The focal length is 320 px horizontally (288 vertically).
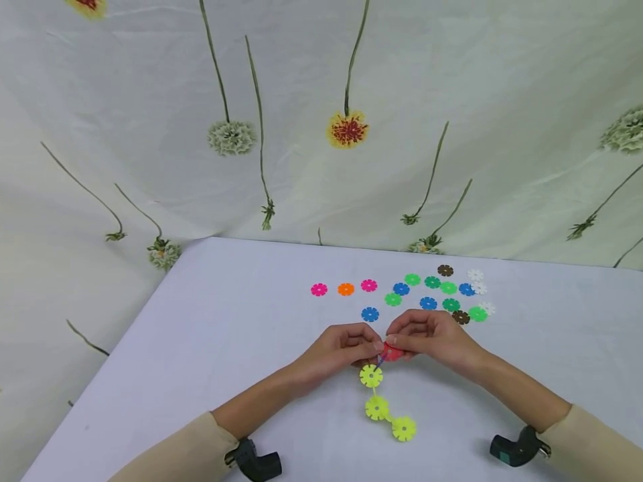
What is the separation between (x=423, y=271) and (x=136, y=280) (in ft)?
1.879

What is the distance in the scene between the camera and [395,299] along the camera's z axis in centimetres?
62.3

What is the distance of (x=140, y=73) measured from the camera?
1.517ft

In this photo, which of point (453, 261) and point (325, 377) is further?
point (453, 261)

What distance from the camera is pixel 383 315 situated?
0.597 m

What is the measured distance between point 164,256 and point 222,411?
0.463 meters

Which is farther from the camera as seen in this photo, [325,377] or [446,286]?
[446,286]

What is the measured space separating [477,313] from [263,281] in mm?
430

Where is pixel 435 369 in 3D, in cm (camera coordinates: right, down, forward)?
(17.7, 22.0, 48.4)

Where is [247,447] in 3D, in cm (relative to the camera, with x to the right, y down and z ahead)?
(-8.9, 28.0, 40.5)

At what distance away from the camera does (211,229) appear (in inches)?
29.70

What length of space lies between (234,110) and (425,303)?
0.496 meters

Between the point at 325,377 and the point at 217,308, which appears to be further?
the point at 217,308

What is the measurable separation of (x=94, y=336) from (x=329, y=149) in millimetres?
526

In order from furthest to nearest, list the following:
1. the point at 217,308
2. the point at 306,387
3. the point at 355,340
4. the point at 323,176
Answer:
the point at 217,308 → the point at 323,176 → the point at 355,340 → the point at 306,387

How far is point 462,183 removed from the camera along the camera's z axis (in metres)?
0.509

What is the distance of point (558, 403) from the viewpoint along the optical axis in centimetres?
35.4

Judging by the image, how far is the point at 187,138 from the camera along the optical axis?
1.784ft

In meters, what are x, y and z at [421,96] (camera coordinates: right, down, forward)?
(0.135, -0.216, 0.424)

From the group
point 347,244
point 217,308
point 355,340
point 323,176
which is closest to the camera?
point 355,340

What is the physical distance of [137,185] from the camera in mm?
604

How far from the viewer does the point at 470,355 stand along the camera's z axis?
411 mm

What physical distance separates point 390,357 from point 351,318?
153 millimetres
